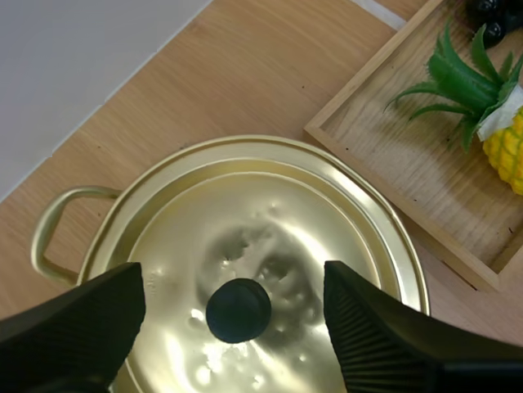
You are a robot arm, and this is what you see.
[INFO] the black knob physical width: 2.9 cm.
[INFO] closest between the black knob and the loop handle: The black knob.
